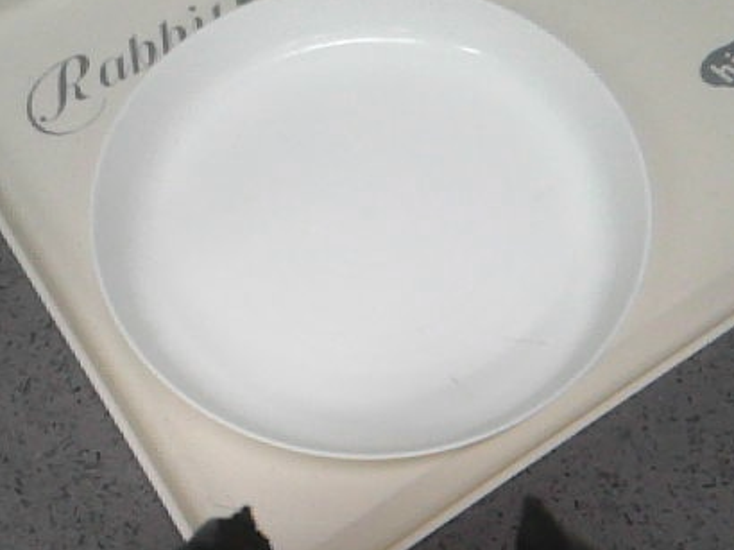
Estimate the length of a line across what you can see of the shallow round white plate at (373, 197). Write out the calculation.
Actual span: about 18.4 cm
Edge pixels: (93, 224), (648, 224)
Span in pixels = 648 - 93 = 555 px
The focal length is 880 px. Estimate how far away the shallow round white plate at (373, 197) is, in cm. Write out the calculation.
Distance = focal length * actual span / span in pixels = 880 * 18.4 / 555 = 29.2 cm
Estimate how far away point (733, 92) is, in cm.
33.2
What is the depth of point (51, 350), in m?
0.29
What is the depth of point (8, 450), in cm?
27.9
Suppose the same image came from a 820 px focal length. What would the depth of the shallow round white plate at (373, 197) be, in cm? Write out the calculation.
Distance = focal length * actual span / span in pixels = 820 * 18.4 / 555 = 27.2 cm
